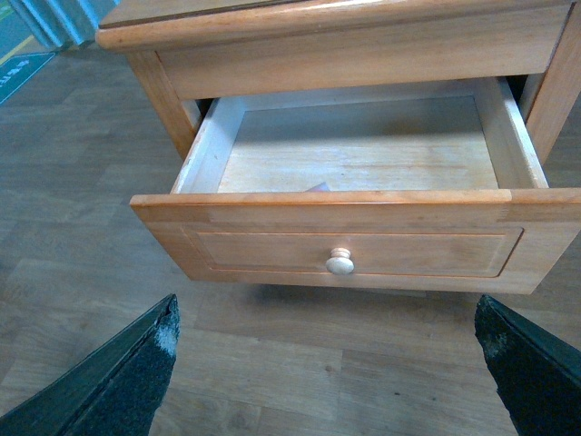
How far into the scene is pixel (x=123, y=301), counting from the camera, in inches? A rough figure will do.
about 30 inches

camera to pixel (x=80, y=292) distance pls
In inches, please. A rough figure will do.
about 31 inches

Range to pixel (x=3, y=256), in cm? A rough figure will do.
about 90 centimeters

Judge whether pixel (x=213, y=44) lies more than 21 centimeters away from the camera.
yes

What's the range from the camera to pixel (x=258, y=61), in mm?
about 357 millimeters

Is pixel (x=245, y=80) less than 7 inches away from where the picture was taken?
no

